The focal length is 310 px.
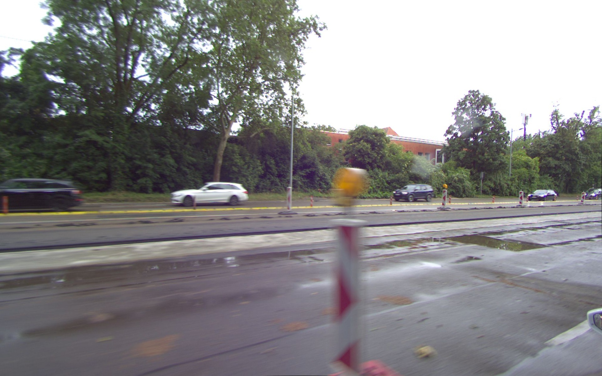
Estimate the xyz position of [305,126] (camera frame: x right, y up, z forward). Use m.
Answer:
(0.21, 5.78, 28.93)

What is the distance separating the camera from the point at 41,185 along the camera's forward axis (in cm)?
1342

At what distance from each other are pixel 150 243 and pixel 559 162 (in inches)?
2540

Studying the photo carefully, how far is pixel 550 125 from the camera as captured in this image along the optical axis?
206 feet

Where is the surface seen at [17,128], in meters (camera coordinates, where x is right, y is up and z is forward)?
(-20.50, 4.23, 22.11)

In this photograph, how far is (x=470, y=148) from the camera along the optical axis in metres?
47.5

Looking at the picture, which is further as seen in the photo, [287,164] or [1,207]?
[287,164]

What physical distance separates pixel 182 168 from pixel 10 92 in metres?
11.4

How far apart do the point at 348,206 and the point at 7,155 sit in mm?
24095

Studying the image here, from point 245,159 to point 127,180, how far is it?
8939mm

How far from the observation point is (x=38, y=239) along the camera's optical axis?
271 inches

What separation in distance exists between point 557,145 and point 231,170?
182ft

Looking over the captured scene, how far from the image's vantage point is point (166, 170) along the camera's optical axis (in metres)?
22.4

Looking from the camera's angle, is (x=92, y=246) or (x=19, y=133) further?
(x=19, y=133)

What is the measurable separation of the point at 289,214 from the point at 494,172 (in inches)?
1661

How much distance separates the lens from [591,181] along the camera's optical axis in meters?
63.5

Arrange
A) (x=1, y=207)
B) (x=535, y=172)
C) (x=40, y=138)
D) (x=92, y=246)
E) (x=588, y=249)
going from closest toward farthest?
(x=92, y=246) → (x=588, y=249) → (x=1, y=207) → (x=40, y=138) → (x=535, y=172)

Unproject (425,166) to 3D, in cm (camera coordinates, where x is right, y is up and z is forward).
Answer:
(1418, 270, 3583)

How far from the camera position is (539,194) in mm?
38887

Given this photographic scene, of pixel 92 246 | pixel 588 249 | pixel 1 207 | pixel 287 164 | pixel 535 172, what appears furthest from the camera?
pixel 535 172

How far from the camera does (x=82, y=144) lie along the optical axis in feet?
70.1

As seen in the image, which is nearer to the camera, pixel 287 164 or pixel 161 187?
pixel 161 187

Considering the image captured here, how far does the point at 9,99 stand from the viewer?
18.8m
